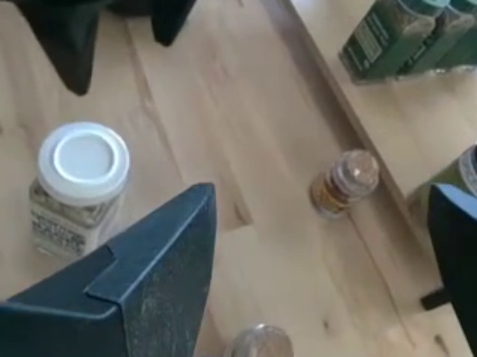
How far from the spice jar located at (78,185) is the round white plastic jar cap located at (84,155)? Answer in millimeters. Number only.
Answer: 17
If I'm looking through this camera, how far away is the round white plastic jar cap? Answer in millimeters. Number only.
Answer: 251
What would you say the width of the round white plastic jar cap is? Answer in millimeters. Number only.
Answer: 43
With the gripper opened to 25 mm, will the spice jar located at (78,185) fit between the fingers? True or false?
Answer: False
How far does the spice jar located at (78,185) lie from the point of view of this shot? Answer in millimeters. Number only.
Answer: 241
